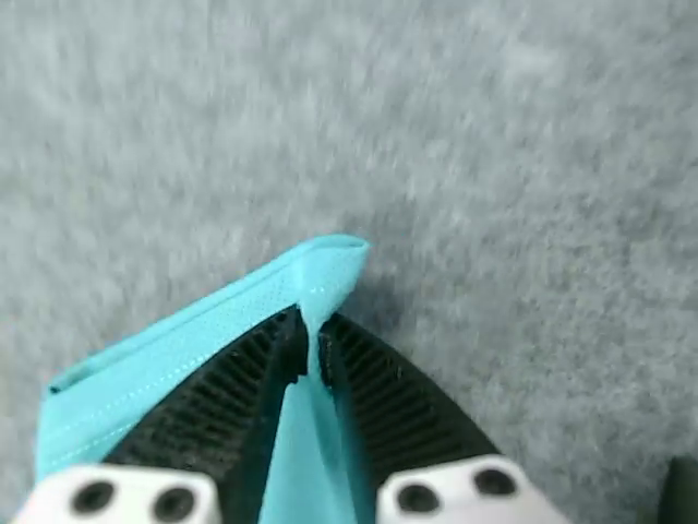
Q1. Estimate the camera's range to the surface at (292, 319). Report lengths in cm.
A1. Roughly 12.4 cm from the viewpoint.

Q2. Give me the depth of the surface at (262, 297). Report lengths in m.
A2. That's 0.134 m.

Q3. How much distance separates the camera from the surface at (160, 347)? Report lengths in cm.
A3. Roughly 13.3 cm.

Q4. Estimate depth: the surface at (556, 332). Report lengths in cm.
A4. Around 14.2 cm.

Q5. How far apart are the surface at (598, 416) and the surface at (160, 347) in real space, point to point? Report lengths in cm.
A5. My estimate is 12.3 cm.

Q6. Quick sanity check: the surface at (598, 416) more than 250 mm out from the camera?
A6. Nope

